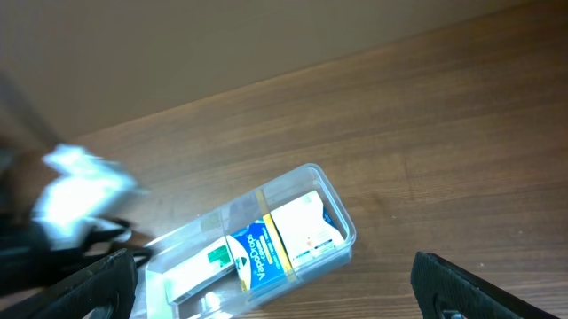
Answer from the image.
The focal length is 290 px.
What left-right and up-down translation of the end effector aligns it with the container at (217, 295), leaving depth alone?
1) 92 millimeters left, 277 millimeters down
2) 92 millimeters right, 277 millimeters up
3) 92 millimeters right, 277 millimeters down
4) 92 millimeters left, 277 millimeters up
1) 92 millimeters left, 277 millimeters down

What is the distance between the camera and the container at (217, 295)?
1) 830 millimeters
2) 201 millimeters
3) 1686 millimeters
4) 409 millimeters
4) 409 millimeters

